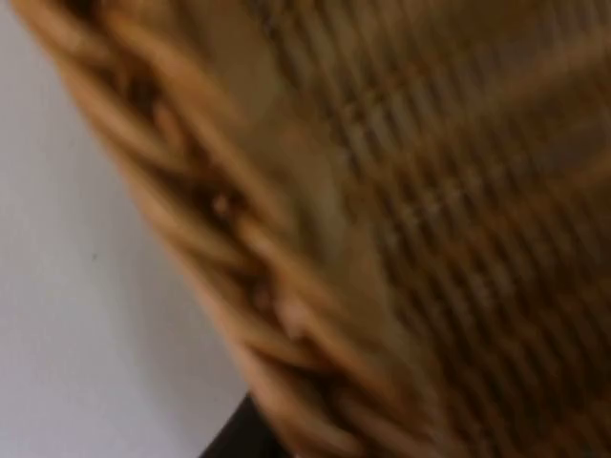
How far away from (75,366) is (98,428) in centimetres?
1.4

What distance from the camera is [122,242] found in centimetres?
11.9

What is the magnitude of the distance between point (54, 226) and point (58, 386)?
0.032m

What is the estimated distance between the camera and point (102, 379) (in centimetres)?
12.1

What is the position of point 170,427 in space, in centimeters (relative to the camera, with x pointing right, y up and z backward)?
(-2.9, -4.0, -12.4)

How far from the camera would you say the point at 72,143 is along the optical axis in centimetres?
11.6

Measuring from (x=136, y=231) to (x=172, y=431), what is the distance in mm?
43

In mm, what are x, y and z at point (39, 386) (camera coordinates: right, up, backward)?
(-54, -29, -118)

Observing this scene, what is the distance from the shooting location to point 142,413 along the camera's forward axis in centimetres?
12.3

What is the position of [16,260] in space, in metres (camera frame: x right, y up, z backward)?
(-0.057, -0.004, -0.116)

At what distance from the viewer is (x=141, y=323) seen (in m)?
0.121

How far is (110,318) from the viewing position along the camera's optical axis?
0.121 meters

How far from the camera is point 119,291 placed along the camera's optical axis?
0.121 metres

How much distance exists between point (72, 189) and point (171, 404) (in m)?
0.049

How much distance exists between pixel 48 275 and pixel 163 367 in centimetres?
3.0

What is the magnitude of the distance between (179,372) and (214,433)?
15 mm

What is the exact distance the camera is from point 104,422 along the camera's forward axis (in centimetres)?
12.1

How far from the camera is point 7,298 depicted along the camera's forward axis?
0.116 meters
